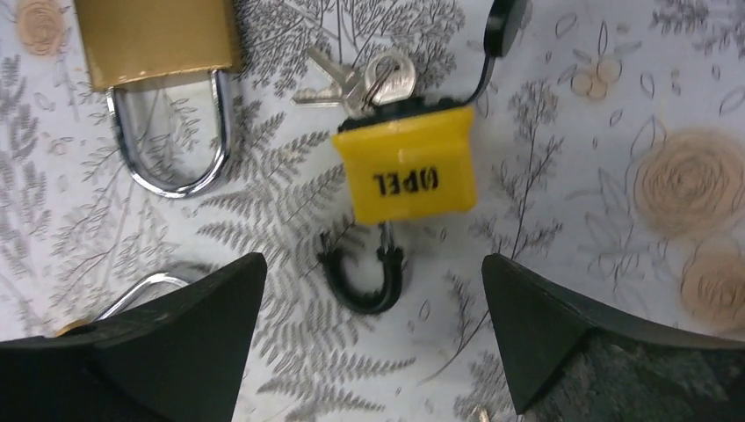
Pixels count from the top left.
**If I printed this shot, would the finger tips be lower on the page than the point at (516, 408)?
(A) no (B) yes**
A

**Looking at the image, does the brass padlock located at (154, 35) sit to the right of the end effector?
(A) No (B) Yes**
A

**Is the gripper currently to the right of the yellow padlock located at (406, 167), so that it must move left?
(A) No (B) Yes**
A

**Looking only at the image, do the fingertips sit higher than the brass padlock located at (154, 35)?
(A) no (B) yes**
A

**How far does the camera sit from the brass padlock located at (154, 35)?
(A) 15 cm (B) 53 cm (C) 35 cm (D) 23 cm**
A

